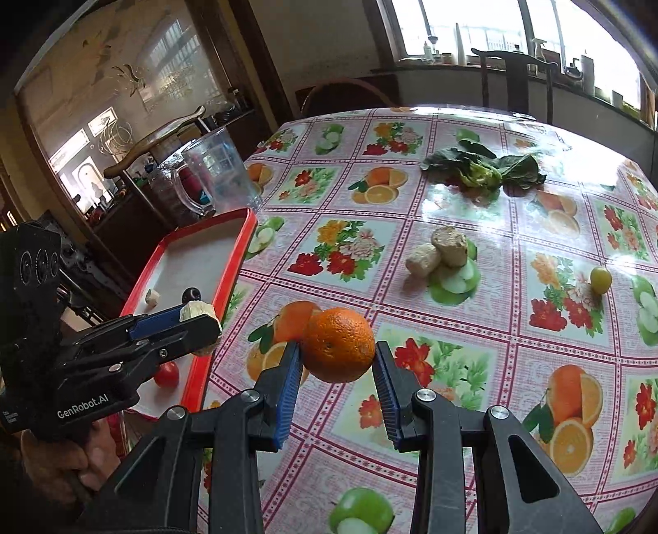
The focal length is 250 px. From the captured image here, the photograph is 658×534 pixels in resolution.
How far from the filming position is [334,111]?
1.479 m

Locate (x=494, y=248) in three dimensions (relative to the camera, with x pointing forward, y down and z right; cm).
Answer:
(21.8, -3.5, 16.1)

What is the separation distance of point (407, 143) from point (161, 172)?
0.711 meters

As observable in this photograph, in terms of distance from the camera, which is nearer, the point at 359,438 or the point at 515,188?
the point at 359,438

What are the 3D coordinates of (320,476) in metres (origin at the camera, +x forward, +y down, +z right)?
(0.139, 0.135, -0.011)

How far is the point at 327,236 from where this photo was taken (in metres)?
0.295

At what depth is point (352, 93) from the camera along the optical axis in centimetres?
132.2

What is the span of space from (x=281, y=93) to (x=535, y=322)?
1.907 metres

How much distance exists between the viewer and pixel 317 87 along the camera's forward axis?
54.72 inches

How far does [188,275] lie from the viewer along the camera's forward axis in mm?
326

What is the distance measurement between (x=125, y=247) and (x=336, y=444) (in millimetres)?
1296

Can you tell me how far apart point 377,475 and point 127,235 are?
4.337 feet

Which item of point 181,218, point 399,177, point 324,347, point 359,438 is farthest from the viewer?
point 181,218

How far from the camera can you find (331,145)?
1.350 ft

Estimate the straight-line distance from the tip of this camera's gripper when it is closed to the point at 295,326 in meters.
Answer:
0.104

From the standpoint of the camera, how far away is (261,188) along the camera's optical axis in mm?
426

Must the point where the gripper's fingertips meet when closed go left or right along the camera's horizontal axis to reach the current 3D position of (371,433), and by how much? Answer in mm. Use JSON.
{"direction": "right", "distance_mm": 24}

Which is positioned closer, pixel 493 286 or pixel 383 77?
pixel 493 286

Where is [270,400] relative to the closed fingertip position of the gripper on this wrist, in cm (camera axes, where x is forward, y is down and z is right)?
(-5.2, 0.3, -2.3)

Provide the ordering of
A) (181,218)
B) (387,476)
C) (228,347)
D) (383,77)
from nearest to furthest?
(387,476) → (228,347) → (181,218) → (383,77)

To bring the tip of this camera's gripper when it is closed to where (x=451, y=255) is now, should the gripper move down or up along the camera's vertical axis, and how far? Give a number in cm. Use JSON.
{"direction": "up", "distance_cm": 6.0}

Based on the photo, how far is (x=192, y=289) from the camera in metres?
0.272

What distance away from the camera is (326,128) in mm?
431

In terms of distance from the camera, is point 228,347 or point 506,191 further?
point 506,191

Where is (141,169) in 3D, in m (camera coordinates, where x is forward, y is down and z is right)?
(0.962, -0.616, -1.052)

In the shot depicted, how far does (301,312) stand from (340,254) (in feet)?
0.256

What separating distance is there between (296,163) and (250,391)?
436 millimetres
